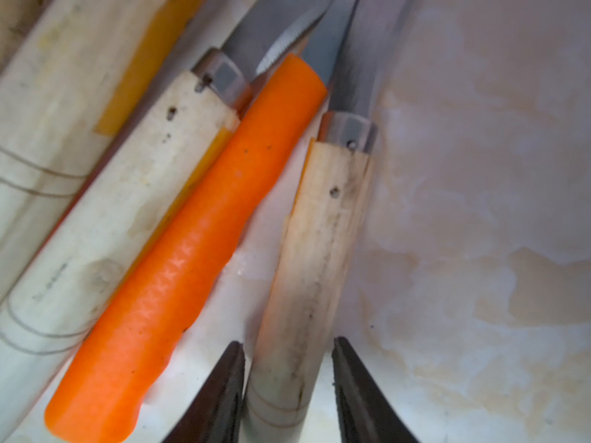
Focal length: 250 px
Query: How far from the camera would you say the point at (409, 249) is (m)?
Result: It's roughly 0.093 metres from the lens.
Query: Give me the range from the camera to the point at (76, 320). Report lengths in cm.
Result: 7.3 centimetres or so.
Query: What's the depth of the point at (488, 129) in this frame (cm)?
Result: Depth: 8.4 centimetres.
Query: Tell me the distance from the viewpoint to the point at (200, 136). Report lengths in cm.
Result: Roughly 6.8 centimetres.
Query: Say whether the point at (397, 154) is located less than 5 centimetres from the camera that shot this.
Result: No.
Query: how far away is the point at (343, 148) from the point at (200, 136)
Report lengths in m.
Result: Best guess: 0.040 metres.
